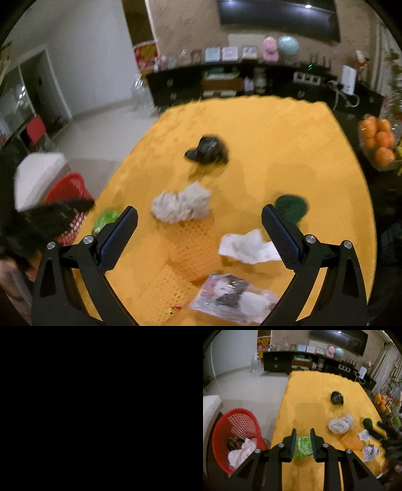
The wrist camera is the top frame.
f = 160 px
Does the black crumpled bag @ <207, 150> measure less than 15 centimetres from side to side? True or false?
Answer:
true
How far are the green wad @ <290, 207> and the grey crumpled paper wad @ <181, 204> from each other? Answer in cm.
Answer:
I'd say 13.9 centimetres.
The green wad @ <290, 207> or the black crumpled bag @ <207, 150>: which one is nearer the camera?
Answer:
the green wad
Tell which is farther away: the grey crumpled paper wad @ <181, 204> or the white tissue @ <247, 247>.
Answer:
Probably the grey crumpled paper wad.
